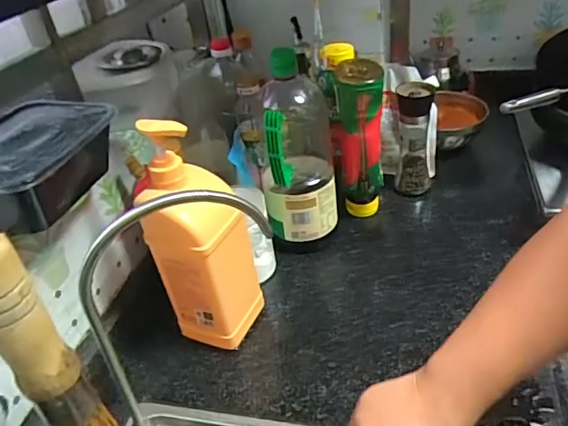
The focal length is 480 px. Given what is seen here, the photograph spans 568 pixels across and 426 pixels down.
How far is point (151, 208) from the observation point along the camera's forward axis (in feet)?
1.145

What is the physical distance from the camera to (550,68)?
872 millimetres

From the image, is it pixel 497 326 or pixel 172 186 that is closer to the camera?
pixel 497 326

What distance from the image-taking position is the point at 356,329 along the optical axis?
607 millimetres

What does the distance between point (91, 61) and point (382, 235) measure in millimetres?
481

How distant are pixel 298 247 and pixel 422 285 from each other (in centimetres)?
19.1

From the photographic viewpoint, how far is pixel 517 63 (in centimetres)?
106.7

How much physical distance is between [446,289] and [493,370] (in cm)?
29.9

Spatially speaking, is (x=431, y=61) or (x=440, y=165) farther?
(x=431, y=61)

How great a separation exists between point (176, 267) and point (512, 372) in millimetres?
352

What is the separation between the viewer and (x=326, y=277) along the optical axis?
2.257 ft

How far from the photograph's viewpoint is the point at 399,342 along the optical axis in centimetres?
58.2

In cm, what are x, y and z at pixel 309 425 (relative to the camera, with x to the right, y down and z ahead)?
(2.8, 22.6, 51.0)

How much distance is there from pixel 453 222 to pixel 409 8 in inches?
21.66

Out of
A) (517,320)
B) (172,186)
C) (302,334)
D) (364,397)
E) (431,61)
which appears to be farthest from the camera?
(431,61)

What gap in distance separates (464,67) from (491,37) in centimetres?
9.9

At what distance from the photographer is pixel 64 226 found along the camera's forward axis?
545mm

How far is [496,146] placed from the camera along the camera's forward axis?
865mm

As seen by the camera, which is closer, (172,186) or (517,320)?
(517,320)

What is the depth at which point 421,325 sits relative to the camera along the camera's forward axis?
59.9 centimetres

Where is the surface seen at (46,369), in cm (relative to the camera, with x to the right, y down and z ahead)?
(-12.1, 8.0, 25.1)

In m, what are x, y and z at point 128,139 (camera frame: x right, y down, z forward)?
(-0.206, -0.098, 0.654)

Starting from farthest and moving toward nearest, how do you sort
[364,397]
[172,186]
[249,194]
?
[249,194] → [172,186] → [364,397]
